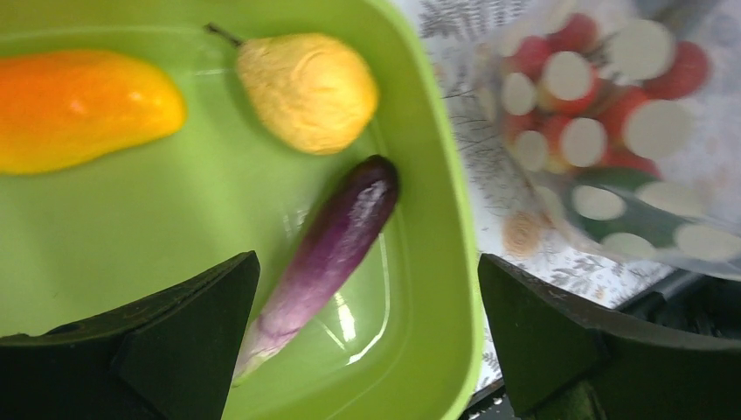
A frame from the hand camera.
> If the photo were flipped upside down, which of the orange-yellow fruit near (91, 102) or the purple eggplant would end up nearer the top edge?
the purple eggplant
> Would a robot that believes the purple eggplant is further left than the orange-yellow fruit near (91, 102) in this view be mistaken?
yes
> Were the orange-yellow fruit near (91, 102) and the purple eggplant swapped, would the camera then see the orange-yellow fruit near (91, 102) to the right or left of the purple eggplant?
right
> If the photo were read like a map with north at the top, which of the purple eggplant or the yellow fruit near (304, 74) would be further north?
the yellow fruit
